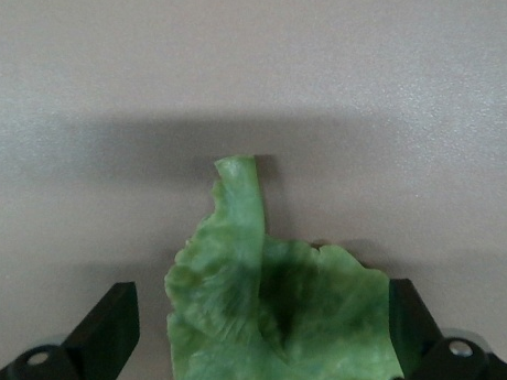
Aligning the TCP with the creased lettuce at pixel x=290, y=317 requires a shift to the right.
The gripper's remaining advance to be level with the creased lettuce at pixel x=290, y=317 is 0.6 in.
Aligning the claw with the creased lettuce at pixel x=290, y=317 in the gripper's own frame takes 0.4 in to the right and 0.8 in down.
